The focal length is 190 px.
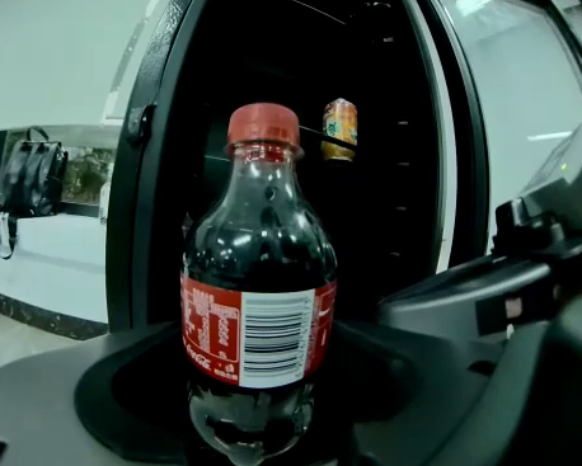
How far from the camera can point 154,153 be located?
0.323 ft

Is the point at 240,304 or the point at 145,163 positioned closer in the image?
the point at 240,304

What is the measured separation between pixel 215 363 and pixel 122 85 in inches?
37.09

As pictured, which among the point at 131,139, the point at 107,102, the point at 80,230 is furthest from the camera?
the point at 107,102

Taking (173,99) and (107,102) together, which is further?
(107,102)

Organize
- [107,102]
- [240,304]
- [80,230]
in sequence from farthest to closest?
[107,102] > [80,230] > [240,304]

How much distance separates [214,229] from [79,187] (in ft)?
3.242

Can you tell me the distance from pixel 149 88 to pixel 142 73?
1.6 cm

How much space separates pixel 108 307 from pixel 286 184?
0.491 ft

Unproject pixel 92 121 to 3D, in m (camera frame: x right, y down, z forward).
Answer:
(-0.720, -0.431, 0.411)

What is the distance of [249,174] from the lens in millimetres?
85

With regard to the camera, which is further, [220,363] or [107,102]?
[107,102]

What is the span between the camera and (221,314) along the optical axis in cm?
6.9

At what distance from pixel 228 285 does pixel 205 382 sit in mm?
59

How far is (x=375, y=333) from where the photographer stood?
9.2 cm

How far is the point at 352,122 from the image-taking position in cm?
31.8

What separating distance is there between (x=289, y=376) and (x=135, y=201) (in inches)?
5.24

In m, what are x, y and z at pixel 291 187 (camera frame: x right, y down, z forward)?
(0.001, -0.022, 0.091)

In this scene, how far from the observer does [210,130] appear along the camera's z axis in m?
0.368

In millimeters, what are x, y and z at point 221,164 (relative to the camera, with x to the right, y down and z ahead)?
(-148, -152, 386)

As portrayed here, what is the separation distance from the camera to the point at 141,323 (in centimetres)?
10.4

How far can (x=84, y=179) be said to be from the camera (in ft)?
1.699

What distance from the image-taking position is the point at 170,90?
0.097m
